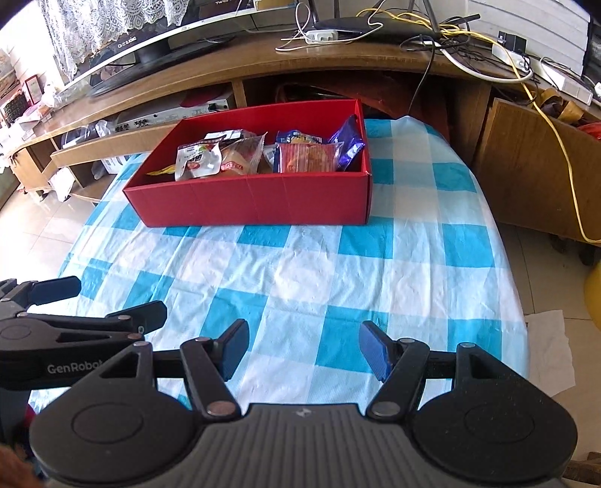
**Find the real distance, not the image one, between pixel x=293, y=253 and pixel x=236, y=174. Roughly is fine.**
approximately 10cm

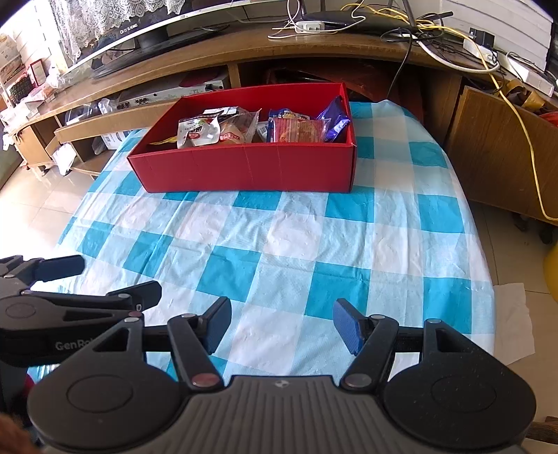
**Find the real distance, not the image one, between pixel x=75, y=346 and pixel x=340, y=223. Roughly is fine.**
approximately 26cm

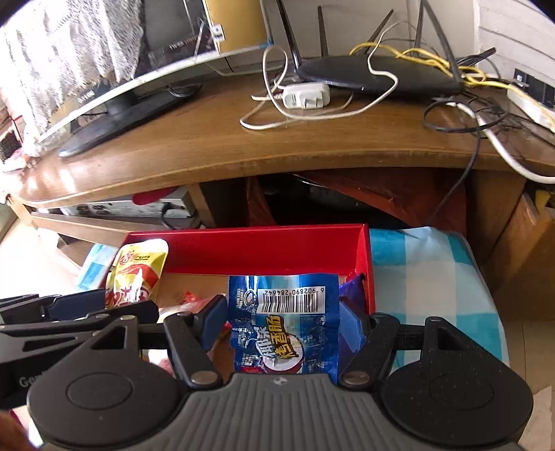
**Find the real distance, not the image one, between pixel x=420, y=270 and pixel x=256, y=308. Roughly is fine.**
approximately 20cm

